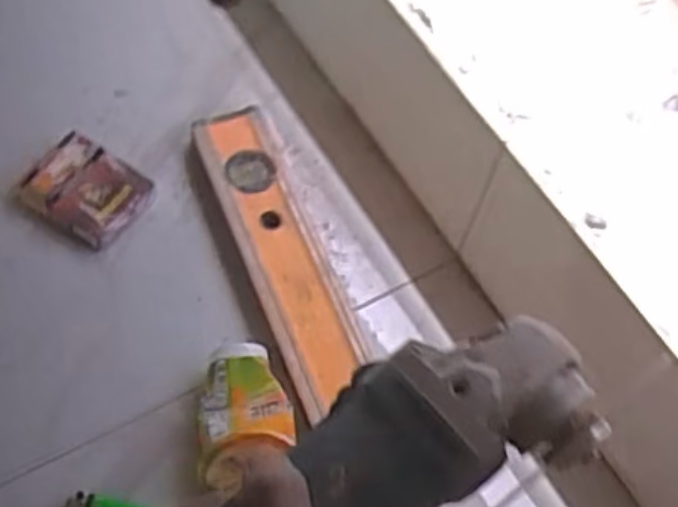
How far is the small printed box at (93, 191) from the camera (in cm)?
70.4
